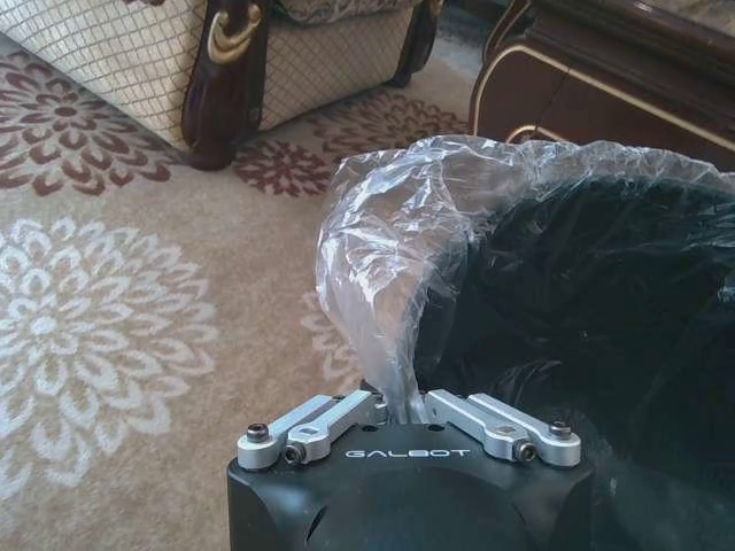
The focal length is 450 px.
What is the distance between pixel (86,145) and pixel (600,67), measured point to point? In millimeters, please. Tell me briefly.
944 mm
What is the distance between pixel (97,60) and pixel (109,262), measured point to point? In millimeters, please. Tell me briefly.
423 mm
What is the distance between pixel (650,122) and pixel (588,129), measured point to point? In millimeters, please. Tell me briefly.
81 mm
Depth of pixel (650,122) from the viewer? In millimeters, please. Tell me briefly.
Looks like 638 mm.
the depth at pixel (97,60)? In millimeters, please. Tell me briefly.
Depth: 854 mm.
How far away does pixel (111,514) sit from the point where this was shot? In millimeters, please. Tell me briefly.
492 mm, roughly.
